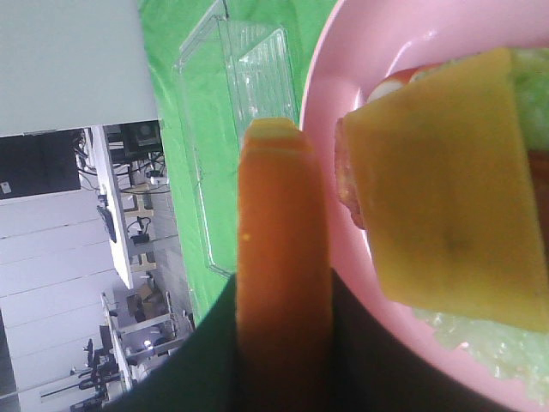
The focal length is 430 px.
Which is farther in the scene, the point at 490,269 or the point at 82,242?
the point at 82,242

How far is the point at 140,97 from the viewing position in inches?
27.14

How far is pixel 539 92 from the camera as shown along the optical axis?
12.3 centimetres

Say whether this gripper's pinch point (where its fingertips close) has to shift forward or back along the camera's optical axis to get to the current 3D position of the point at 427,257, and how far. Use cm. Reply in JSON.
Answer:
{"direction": "forward", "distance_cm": 4.2}

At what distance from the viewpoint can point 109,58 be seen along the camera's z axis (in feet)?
2.19

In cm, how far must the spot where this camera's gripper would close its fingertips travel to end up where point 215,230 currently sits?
28.5

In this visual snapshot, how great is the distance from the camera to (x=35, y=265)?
4293 millimetres

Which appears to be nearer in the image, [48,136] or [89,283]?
[48,136]

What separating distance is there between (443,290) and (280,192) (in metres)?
0.10

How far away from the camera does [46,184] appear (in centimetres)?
198.9

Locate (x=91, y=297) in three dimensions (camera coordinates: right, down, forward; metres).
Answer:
(-1.922, 1.127, 4.530)

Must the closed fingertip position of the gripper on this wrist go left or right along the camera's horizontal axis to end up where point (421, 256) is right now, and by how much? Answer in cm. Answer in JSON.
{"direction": "right", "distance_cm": 5.6}

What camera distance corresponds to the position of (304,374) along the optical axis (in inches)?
3.18

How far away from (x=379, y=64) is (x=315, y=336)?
0.516 feet

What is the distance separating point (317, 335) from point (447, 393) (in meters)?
0.03

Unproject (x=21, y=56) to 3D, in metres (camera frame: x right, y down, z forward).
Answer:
(-0.361, -0.191, 0.618)

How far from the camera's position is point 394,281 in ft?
0.60

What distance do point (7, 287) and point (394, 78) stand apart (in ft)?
16.02

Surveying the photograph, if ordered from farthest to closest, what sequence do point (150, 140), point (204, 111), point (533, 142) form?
point (150, 140), point (204, 111), point (533, 142)

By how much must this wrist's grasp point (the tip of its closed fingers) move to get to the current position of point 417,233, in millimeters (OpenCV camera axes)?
(55, -15, 45)

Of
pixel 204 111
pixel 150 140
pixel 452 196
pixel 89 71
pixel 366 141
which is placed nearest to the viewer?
pixel 452 196

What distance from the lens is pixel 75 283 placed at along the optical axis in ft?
14.63

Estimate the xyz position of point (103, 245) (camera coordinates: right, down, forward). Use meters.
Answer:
(-1.824, 0.587, 4.590)

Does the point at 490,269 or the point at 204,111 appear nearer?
the point at 490,269

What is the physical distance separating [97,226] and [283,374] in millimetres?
4870

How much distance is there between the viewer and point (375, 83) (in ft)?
0.69

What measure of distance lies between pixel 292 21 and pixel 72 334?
193.53 inches
